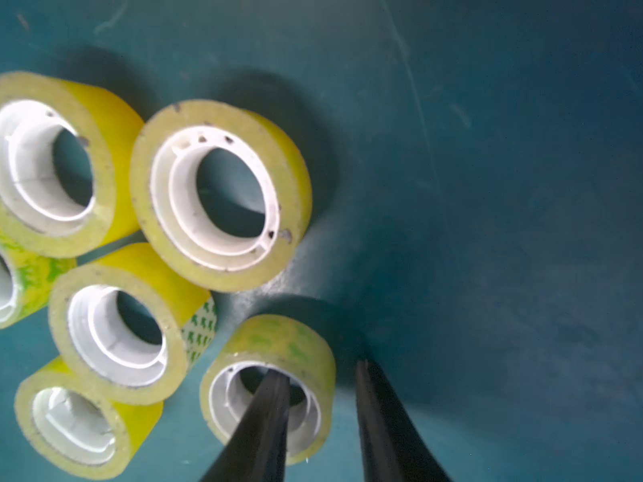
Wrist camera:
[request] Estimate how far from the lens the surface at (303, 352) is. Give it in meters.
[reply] Roughly 0.085 meters.
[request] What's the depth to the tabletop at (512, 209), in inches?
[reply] 3.1 inches or so.
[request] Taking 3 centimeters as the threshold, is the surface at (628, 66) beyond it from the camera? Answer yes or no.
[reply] yes
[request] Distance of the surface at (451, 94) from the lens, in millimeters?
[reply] 72 millimeters.
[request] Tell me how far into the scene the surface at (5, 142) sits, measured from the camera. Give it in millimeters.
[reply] The surface at (5, 142) sits about 75 millimeters away.
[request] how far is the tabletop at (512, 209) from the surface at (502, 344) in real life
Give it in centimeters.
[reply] Best guess: 4.1 centimeters.
